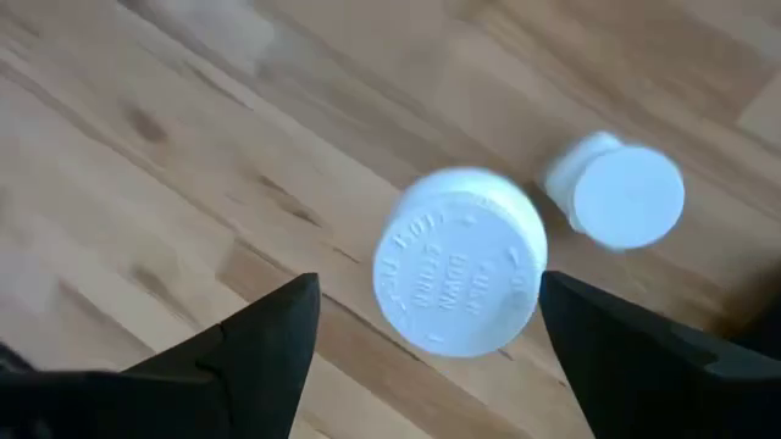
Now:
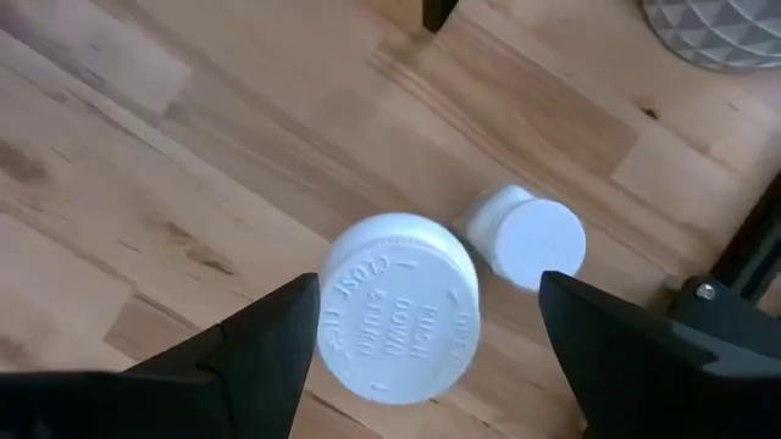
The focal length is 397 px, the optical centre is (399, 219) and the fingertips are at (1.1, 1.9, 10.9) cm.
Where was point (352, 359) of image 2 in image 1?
[407, 310]
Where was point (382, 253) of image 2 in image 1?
[440, 209]
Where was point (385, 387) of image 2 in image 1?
[439, 339]
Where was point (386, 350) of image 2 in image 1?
[440, 304]
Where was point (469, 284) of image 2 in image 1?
[529, 245]
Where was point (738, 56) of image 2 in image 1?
out of view
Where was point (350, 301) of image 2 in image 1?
[407, 254]
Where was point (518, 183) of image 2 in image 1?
[606, 129]
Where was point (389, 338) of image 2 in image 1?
[444, 292]
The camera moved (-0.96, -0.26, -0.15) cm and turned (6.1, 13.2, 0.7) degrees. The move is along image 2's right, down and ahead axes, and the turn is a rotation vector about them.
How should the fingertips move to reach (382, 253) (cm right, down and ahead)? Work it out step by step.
Match in image 1: (440, 209)
Lens distortion: small
Without the rotation = (440, 209) rotated by (-6.1, -13.2, -0.7) degrees = (348, 252)
Parallax in x = 348 − 382 = -34 px
Pixels from centre = 348 − 399 = -51 px
Depth = (focal length × move right − pixels from centre × move ahead) / parallax = (397 × (-0.96) − (-51) × (-0.15)) / (-34) = (-381.12 − 7.65) / (-34) = -388.77 / (-34) = 11.4 cm
Right of the camera = (x − centre x) × depth / focal length = (382 − 399) × 11.4 / 397 = -0.5 cm
Down from the camera = (y − centre y) × depth / focal length = (253 − 219) × 11.4 / 397 = 1.0 cm
Offset = (right, down, depth) − fingertips = (-0.5, 1.0, 11.4) − (1.1, 1.9, 10.9) = (-1.6, -0.9, 0.5) cm
Would the fingertips close on that exact spot? maybe
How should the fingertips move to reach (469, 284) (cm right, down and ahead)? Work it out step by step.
Match in image 1: (529, 245)
Lens distortion: small
Without the rotation = (529, 245) rotated by (-6.1, -13.2, -0.7) degrees = (435, 285)
Parallax in x = 435 − 469 = -34 px
Pixels from centre = 435 − 399 = 36 px
Depth = (focal length × move right − pixels from centre × move ahead) / parallax = (397 × (-0.96) − 36 × (-0.15)) / (-34) = (-381.12 − (-5.4)) / (-34) = -375.72 / (-34) = 11.1 cm
Right of the camera = (x − centre x) × depth / focal length = (469 − 399) × 11.1 / 397 = 2.0 cm
Down from the camera = (y − centre y) × depth / focal length = (284 − 219) × 11.1 / 397 = 1.8 cm
Offset = (right, down, depth) − fingertips = (2.0, 1.8, 11.1) − (1.1, 1.9, 10.9) = (0.9, -0.1, 0.2) cm
Would the fingertips close on that exact spot? yes
